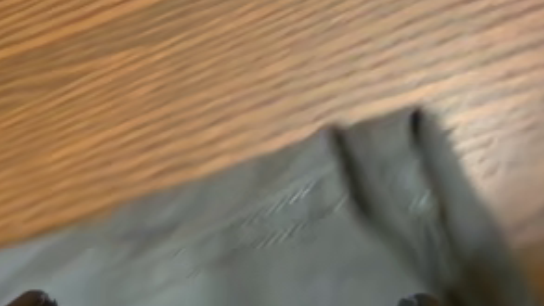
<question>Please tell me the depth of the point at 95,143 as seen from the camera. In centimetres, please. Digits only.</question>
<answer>20.7</answer>
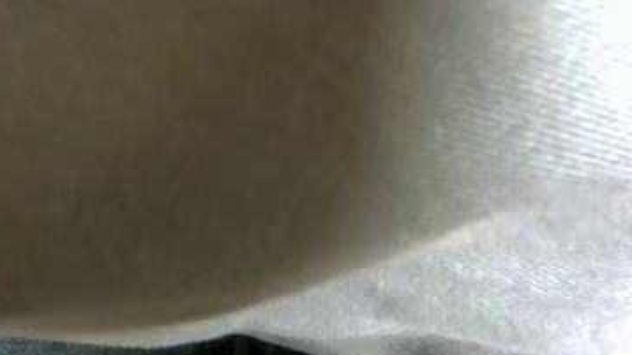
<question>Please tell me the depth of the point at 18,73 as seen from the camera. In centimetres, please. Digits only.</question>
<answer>7.5</answer>
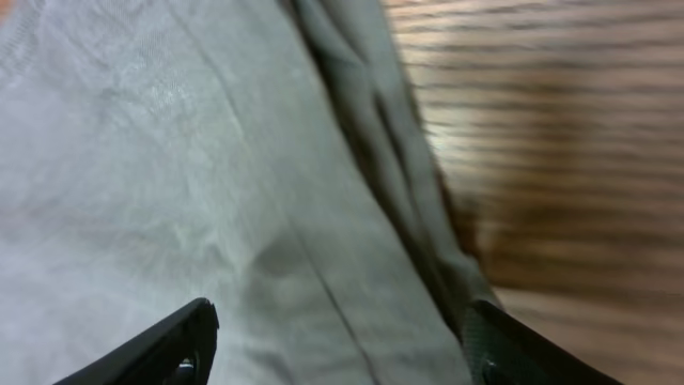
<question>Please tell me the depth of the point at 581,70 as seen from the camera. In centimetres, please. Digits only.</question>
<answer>8.6</answer>
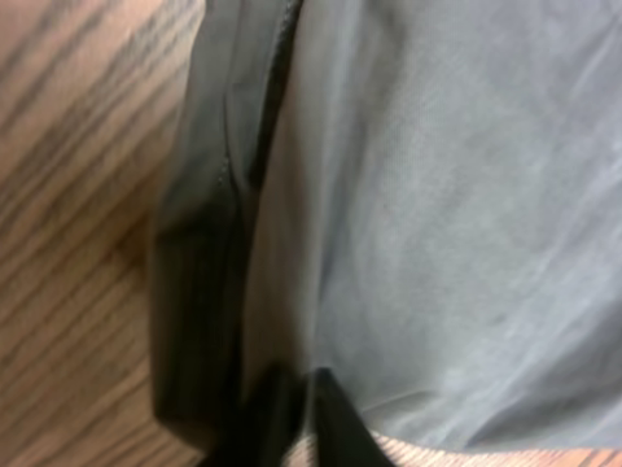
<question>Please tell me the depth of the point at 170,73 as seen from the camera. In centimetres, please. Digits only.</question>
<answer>12.2</answer>
